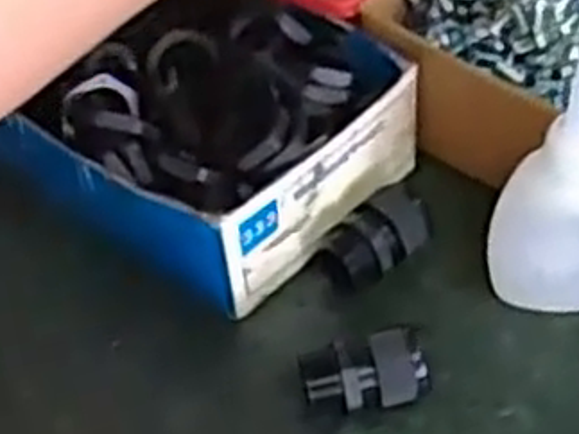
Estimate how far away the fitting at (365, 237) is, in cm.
43.3
